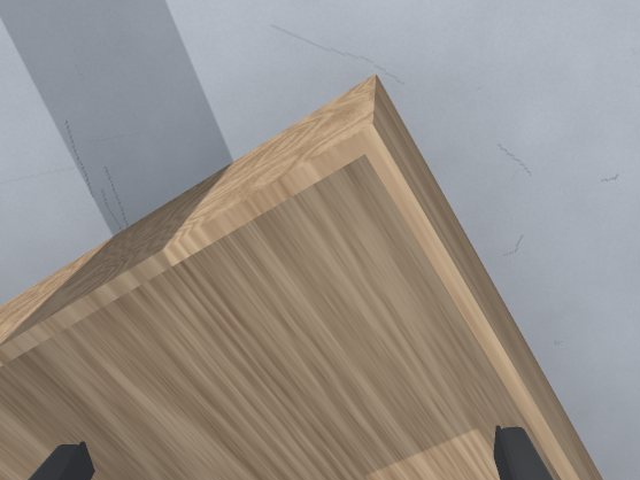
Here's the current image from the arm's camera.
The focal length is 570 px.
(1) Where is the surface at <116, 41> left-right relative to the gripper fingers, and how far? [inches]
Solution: Left by 2.1 in.
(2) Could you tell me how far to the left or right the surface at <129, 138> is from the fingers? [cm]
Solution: Left by 5.6 cm.
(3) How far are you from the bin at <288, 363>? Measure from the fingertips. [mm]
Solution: 73 mm.
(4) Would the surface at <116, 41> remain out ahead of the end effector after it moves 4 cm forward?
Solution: Yes.
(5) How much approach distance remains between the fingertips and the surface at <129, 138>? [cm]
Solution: 7.4 cm.
